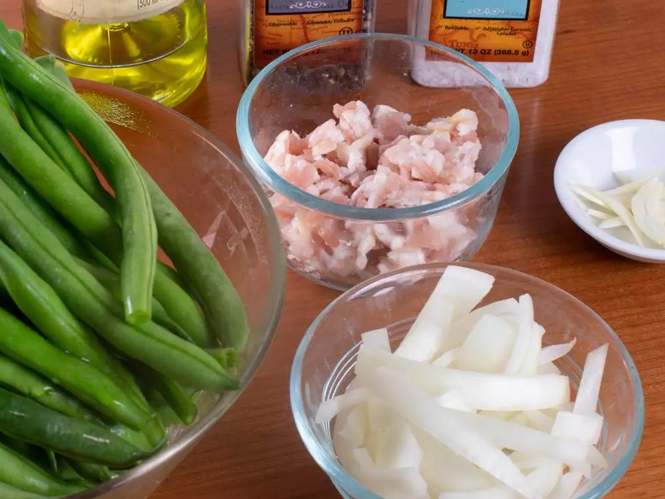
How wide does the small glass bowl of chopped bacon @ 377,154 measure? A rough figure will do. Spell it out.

ten centimetres

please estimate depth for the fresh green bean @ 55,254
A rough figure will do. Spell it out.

forty-seven centimetres

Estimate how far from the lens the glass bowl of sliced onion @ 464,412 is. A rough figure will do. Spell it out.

fifty centimetres

